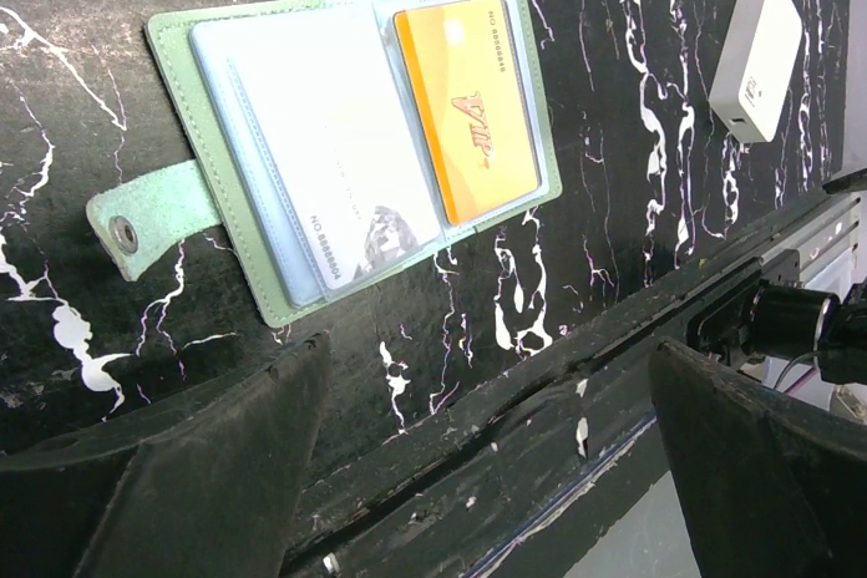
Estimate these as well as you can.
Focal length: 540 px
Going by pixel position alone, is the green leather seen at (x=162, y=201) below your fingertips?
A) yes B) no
B)
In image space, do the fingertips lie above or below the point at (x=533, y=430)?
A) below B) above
B)
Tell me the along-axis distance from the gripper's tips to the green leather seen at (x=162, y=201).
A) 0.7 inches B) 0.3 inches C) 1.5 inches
C)
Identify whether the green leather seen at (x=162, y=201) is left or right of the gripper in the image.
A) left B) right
A)
